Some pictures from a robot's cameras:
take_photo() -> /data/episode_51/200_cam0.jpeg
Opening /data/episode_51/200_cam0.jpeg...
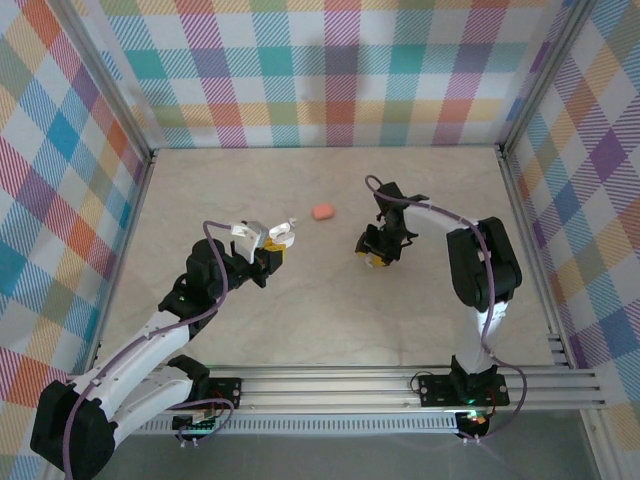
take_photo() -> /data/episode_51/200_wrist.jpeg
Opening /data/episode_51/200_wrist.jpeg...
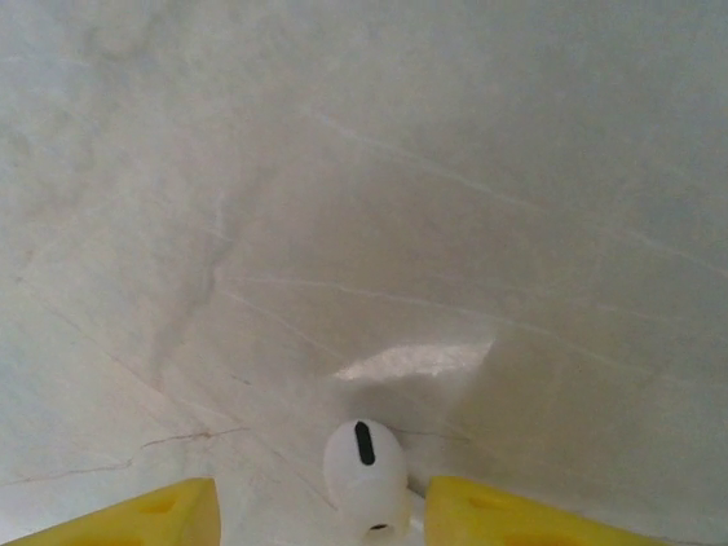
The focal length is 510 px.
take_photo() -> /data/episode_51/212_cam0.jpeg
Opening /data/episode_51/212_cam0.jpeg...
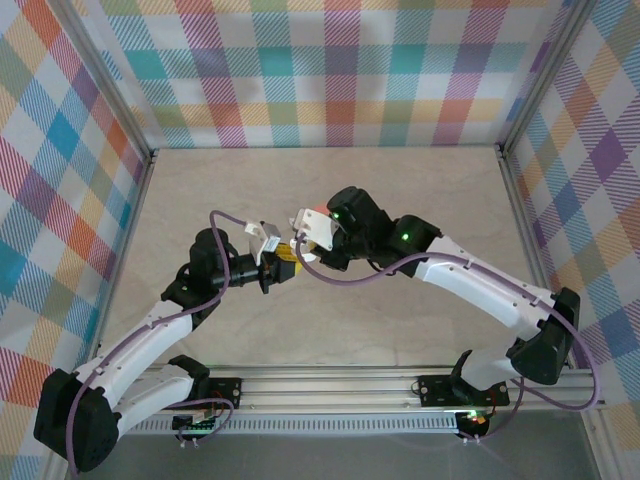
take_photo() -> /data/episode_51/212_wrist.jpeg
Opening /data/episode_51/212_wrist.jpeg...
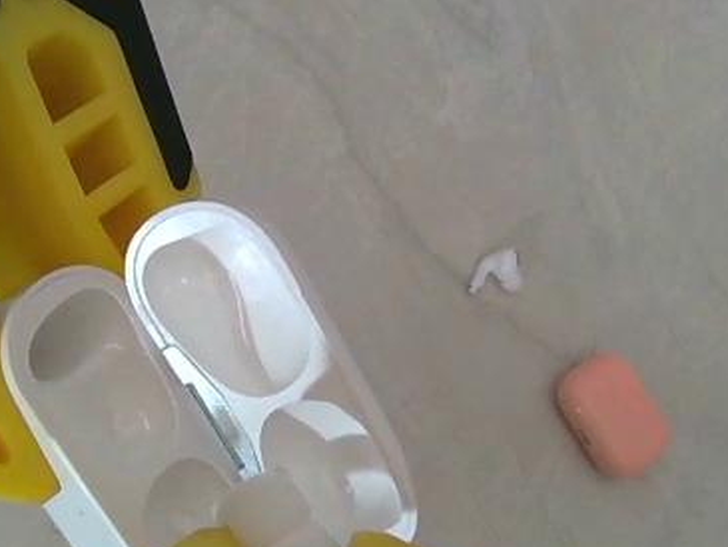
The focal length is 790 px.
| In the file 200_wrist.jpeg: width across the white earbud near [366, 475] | 0.6 inches. |
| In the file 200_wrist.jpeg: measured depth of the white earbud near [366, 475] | 3.6 inches. |
